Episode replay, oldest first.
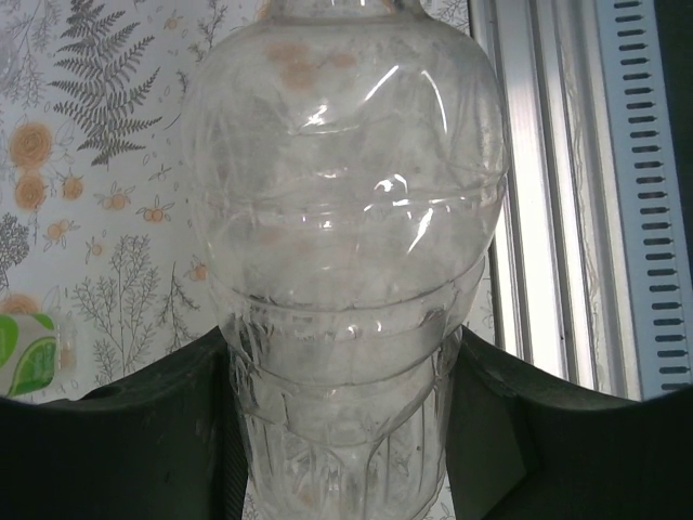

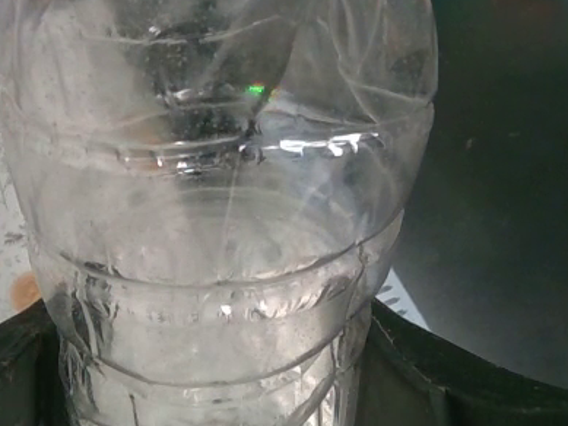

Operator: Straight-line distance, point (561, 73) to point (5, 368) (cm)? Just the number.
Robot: 59.7
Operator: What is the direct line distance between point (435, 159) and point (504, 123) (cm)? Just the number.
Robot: 7.6
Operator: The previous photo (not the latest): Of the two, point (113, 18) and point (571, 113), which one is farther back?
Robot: point (113, 18)
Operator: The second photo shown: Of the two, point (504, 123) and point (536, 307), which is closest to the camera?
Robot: point (536, 307)
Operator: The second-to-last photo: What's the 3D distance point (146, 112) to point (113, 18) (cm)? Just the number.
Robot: 9.3
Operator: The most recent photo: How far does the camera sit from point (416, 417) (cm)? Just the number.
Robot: 8.0
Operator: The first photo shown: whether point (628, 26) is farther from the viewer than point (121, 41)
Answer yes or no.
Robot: no
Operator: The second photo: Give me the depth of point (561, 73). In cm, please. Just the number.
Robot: 57.2
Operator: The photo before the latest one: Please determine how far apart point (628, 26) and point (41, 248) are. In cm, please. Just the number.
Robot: 49.0
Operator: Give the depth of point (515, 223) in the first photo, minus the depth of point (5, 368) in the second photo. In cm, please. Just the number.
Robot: 22.7
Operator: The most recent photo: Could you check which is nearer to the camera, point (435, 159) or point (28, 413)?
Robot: point (28, 413)
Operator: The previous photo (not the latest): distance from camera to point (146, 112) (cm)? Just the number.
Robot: 34.9
